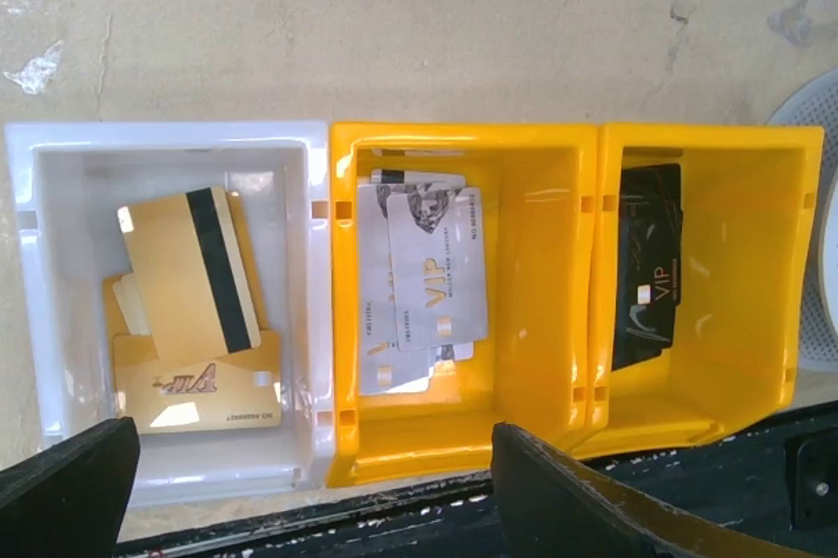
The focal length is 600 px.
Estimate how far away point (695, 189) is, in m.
0.345
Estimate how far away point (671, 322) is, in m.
0.366
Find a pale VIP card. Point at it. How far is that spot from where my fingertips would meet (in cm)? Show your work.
Where the fingertips would meet: at (311, 434), depth ≈ 14.8 cm
Pale VIP card: at (434, 213), depth ≈ 32.3 cm
Forward = object depth - fingertip depth = 32.3 - 14.8 = 17.5 cm
Right of the fingertips ≈ 5.7 cm
Down from the fingertips ≈ -9.1 cm
Distance = √(forward² + right² + down²) = √(17.5² + 5.7² + (-9.1)²) = 20.5 cm
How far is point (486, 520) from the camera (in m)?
0.372
